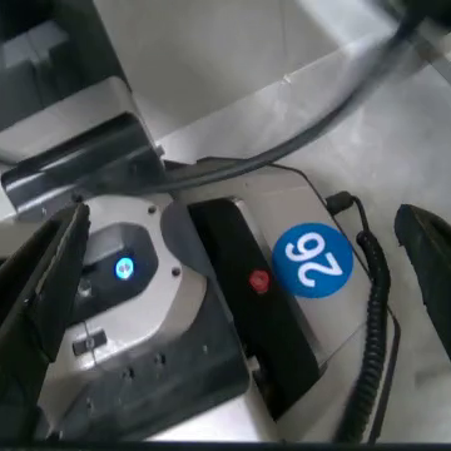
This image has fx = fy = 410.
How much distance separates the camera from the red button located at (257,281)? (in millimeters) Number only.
503

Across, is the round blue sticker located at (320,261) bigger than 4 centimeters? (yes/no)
Yes.

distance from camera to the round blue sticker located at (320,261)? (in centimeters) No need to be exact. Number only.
50

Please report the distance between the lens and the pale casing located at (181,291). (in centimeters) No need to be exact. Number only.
31

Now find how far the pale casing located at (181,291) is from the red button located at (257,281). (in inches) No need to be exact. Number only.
8

